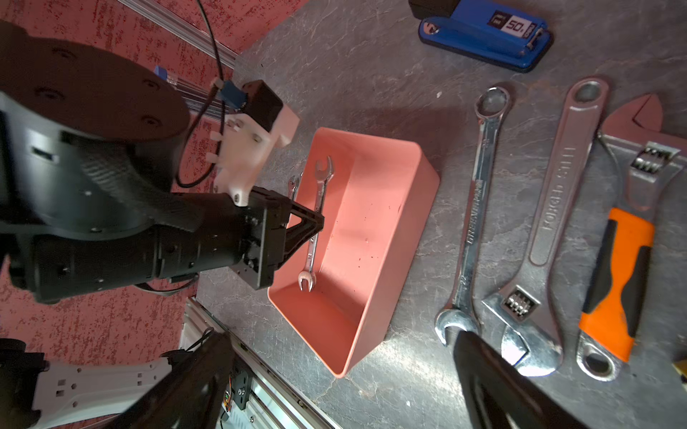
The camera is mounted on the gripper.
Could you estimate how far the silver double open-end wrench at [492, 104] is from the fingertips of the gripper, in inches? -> 11.2
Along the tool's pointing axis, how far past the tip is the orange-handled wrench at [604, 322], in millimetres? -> 66
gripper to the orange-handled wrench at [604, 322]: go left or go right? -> right
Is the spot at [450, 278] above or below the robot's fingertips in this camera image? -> above
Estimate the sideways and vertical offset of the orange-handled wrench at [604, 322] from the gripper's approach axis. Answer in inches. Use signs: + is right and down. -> (7.8, 2.5)
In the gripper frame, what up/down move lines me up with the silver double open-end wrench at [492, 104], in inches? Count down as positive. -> -2.6
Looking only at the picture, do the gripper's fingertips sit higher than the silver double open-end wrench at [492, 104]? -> no
